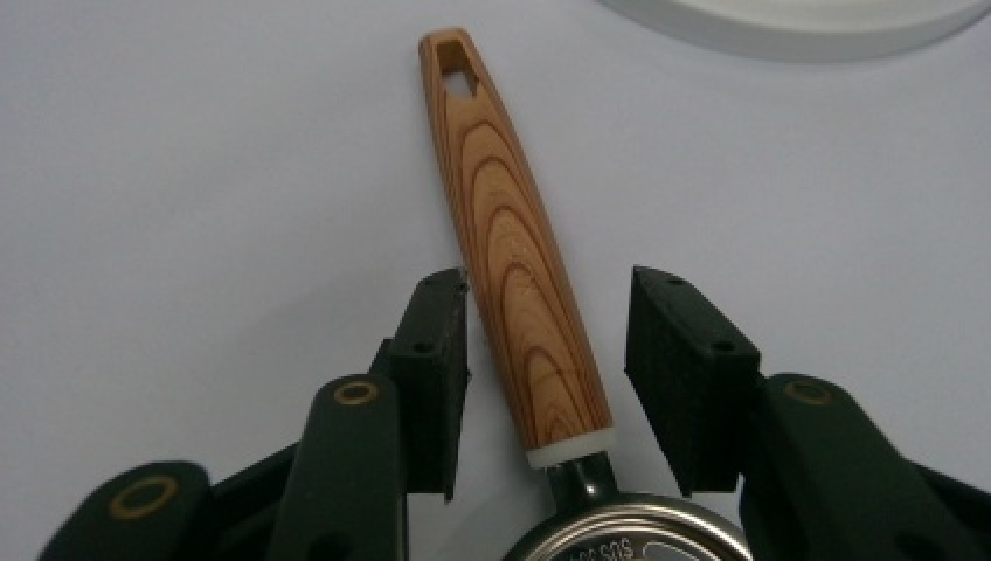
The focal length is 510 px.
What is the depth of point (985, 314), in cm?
13.8
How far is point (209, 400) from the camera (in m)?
0.126
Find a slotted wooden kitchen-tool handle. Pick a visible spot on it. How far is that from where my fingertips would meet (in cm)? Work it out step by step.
Where the fingertips would meet: pixel (538, 314), depth: about 11.4 cm
Slotted wooden kitchen-tool handle: pixel (555, 396), depth: about 10.9 cm
Ahead = object depth - fingertip depth = 10.9 - 11.4 = -0.5 cm
Right of the fingertips: about 0.3 cm
Down from the fingertips: about 1.7 cm
Distance = sqrt(ahead^2 + right^2 + down^2) = sqrt((-0.5)^2 + 0.3^2 + 1.7^2) = 1.8 cm
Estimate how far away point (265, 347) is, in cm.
13.0
